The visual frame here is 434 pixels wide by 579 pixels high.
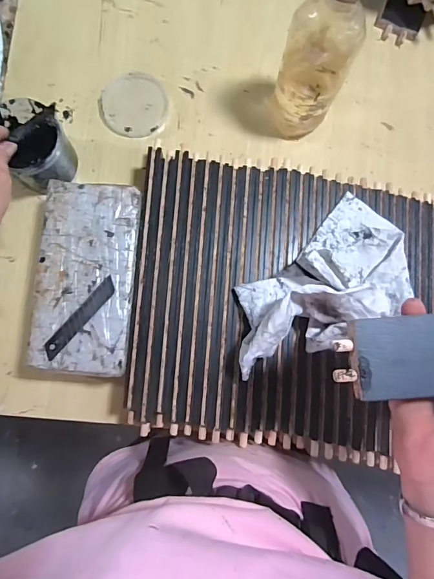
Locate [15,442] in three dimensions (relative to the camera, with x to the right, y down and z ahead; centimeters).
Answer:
(-63.9, 48.7, 125.7)

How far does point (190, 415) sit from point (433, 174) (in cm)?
42.9

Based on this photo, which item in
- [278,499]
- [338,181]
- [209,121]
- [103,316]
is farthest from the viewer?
[209,121]

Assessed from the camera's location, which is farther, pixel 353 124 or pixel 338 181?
pixel 353 124

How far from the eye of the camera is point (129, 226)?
0.423m

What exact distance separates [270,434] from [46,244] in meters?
0.313

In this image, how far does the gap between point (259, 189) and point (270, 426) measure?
0.850 ft

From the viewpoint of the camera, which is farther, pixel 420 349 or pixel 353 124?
pixel 353 124

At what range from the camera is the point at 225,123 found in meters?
0.513

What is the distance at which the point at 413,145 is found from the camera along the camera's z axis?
0.522m

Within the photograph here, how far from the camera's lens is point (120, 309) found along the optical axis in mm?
412

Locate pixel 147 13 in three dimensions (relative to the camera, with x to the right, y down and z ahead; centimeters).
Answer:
(-9.2, -36.7, 52.7)

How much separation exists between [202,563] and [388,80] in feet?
1.933

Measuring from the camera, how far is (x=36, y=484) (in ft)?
4.101

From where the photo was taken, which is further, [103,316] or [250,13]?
[250,13]

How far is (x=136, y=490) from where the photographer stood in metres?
0.376

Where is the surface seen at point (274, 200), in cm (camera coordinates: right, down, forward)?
(6.5, -10.0, 44.7)

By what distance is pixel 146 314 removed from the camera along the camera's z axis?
0.423m

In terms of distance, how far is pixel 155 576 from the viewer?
8.63 inches

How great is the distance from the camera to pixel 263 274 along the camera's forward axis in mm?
435

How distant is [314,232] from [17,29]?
18.30 inches

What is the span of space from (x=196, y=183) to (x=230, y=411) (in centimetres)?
25.2

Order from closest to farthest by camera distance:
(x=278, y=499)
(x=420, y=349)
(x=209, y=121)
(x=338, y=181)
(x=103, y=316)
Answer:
(x=420, y=349) < (x=278, y=499) < (x=103, y=316) < (x=338, y=181) < (x=209, y=121)
